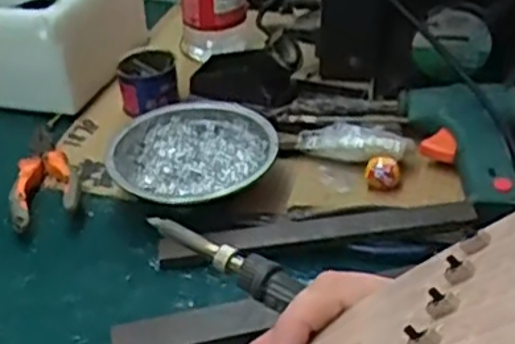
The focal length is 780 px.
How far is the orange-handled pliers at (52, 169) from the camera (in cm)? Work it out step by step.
Edges: (44, 126), (19, 233)
Actual span across the line of sight ≈ 9.0 cm
Span in pixels = sqrt((44 - 19)^2 + (233 - 126)^2) = 110 px
Depth = focal length * actual span / span in pixels = 780 * 9.0 / 110 = 63.8 cm
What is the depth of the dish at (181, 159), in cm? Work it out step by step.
Edges: (105, 161), (278, 143)
Actual span across the line of sight ≈ 13.4 cm
Span in pixels = sqrt((278 - 105)^2 + (161 - 143)^2) = 174 px
Depth = focal length * actual span / span in pixels = 780 * 13.4 / 174 = 60.1 cm
